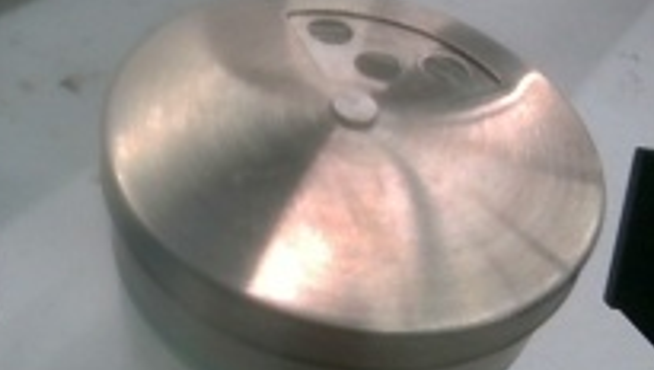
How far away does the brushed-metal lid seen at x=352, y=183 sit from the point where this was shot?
6.3 cm
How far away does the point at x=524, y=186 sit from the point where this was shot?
6.7 cm
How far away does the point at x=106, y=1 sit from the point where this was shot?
24.6 cm
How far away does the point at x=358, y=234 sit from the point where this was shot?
6.0 cm
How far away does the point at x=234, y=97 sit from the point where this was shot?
6.9 cm
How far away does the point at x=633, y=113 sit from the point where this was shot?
25.2 cm
